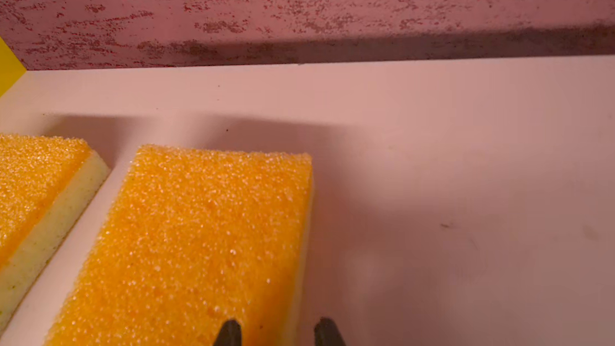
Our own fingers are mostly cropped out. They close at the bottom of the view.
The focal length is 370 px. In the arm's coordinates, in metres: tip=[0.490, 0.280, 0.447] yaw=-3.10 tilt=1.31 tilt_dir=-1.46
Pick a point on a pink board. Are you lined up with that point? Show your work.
Pink board: pixel (554, 237)
Going straight down, the gripper lands at: (269, 344)
Error right in the picture ≈ 0.088 m
Error up in the picture ≈ 0.030 m
Picture right, in the arm's axes = (cos(yaw), sin(yaw)) = (cos(-3.10), sin(-3.10)) = (-0.999, -0.042)
Picture up, in the arm's axes = (-sin(yaw), cos(yaw)) = (0.042, -0.999)
Move = error right × picture right + error up × picture up = 0.088 × (-0.999, -0.042) + 0.030 × (0.042, -0.999) = (-0.087, -0.034) m
Target = tip + move = (0.490, 0.280) + (-0.087, -0.034) = (0.403, 0.246) m
Length of the move = √((-0.087)² + (-0.034)²) = 0.093 m
Lined up (within 0.02 m)? 0.093 ≥ 0.02, so no
